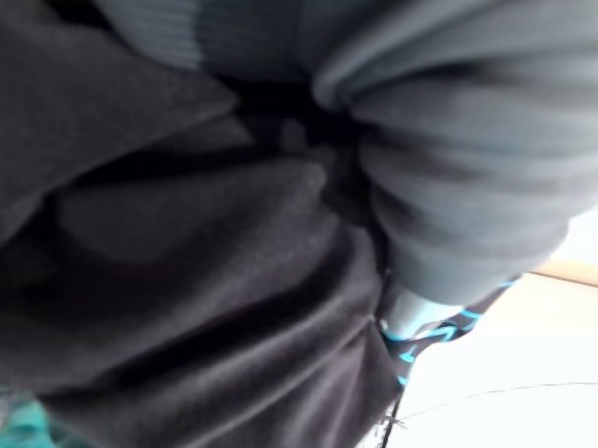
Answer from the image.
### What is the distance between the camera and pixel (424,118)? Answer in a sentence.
The estimated depth of pixel (424,118) from the camera is 6.2 cm.

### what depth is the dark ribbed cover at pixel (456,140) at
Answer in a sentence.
From where the picture was taken, the dark ribbed cover at pixel (456,140) is about 6.2 cm away.

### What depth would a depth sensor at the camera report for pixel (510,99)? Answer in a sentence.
The distance from the camera to pixel (510,99) is 5.5 cm.

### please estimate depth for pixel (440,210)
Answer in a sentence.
The camera sees pixel (440,210) at a depth of 7.2 cm.

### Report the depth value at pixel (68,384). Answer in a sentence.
The image puts pixel (68,384) at a depth of 6.7 cm.

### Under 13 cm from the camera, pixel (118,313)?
Yes

